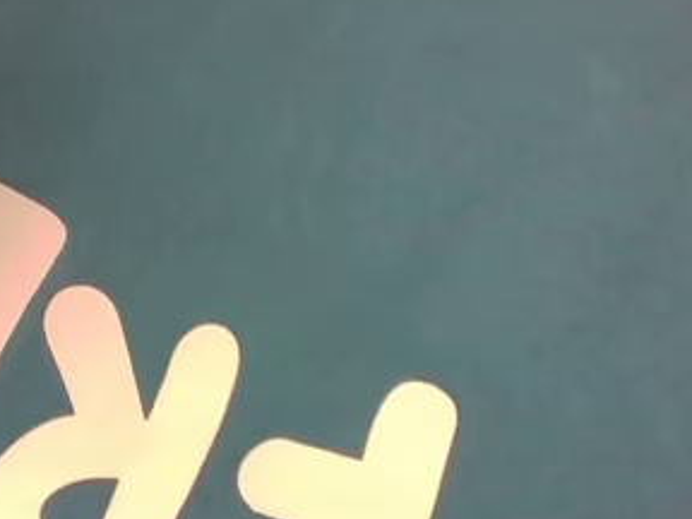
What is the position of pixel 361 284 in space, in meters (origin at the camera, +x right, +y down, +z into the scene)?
(0.003, 0.004, 0.245)

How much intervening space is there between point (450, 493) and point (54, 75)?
10.4cm

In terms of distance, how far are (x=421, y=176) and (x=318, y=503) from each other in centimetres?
5.9

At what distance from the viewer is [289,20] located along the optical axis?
26.5 centimetres

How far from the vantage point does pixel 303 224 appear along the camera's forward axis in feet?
0.818

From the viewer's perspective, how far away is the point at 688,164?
0.250m

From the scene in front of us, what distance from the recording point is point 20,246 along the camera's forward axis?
0.251 metres

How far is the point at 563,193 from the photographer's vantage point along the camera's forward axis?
249 mm

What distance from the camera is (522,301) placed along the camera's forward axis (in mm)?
242

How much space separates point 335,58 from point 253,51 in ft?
0.048

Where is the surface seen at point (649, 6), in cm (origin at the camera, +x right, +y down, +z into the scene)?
(5.1, -4.3, 26.1)

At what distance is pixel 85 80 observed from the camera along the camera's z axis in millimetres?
263

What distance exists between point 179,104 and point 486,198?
5.7 cm

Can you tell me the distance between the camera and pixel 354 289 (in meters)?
0.244

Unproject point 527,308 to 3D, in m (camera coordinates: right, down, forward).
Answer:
(0.029, 0.008, 0.241)

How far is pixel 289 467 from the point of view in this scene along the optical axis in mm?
233

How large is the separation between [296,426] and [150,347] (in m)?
0.029
